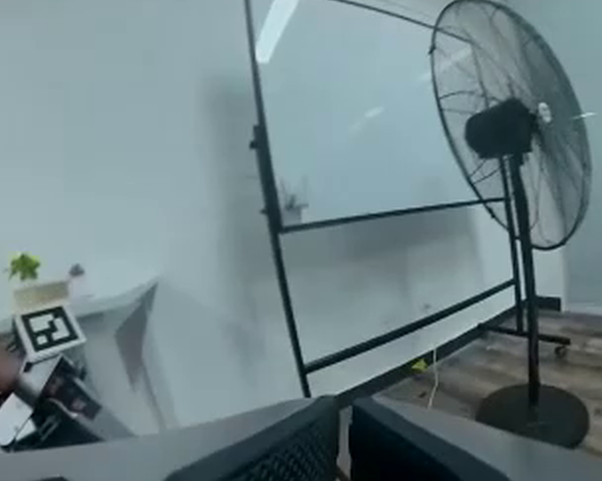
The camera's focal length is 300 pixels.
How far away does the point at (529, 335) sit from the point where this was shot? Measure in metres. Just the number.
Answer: 0.795
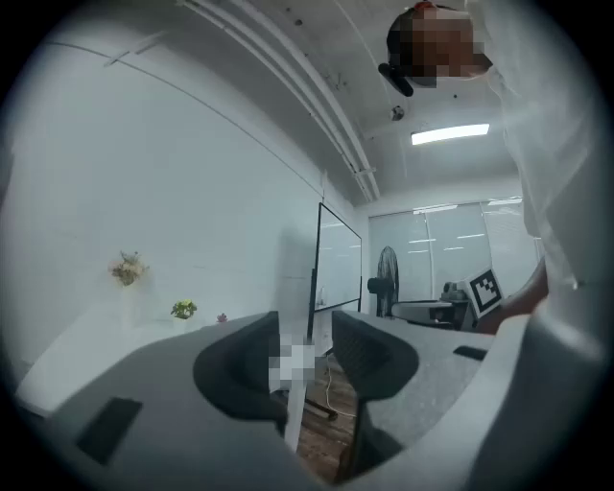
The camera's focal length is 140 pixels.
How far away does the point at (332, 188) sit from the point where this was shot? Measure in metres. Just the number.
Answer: 2.188
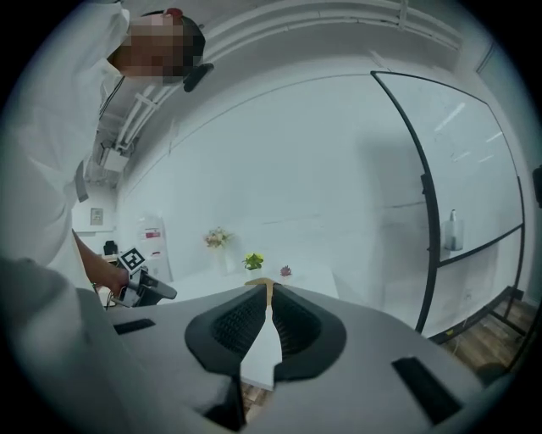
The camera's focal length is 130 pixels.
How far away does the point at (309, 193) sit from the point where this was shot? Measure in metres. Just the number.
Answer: 0.700
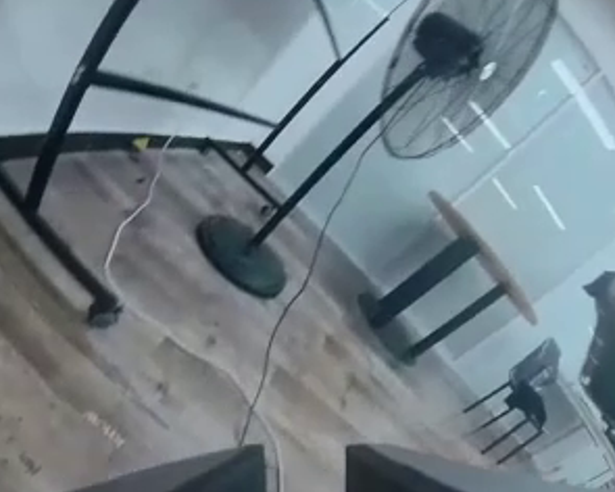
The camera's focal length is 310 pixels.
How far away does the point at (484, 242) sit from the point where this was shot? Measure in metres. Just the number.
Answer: 1.336
